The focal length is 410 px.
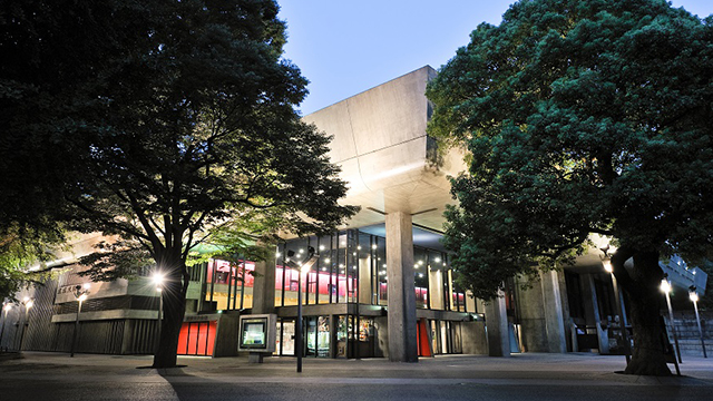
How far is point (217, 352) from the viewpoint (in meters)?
28.3

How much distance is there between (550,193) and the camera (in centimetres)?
1083

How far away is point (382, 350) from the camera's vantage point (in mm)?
26844

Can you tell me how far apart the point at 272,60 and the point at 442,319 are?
2324 centimetres

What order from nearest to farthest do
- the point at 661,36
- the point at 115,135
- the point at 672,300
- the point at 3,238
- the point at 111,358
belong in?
the point at 115,135, the point at 661,36, the point at 3,238, the point at 111,358, the point at 672,300

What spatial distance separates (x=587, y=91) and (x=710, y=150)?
3007 millimetres

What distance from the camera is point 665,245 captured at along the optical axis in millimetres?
10664

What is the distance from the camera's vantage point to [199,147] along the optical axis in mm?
14000

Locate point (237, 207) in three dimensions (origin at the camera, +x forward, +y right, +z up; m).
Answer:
(16.77, -4.83, -0.29)

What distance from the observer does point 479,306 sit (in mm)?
35719

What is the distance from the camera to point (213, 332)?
97.7 feet

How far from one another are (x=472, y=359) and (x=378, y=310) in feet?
21.2

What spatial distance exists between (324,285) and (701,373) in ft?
64.7

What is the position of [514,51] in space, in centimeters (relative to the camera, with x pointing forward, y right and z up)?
(1395, 533, 503)

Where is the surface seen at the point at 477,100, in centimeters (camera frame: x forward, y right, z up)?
(1373, 403, 332)

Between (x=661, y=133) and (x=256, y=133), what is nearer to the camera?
(x=661, y=133)

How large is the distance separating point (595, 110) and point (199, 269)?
30.7 metres

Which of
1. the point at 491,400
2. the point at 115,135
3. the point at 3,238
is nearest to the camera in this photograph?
the point at 115,135

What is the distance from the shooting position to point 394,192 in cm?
2145

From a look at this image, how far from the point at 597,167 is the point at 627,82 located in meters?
2.45

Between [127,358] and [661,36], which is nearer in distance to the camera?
[661,36]

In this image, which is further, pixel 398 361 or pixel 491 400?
pixel 398 361

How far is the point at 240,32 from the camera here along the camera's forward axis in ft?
48.6
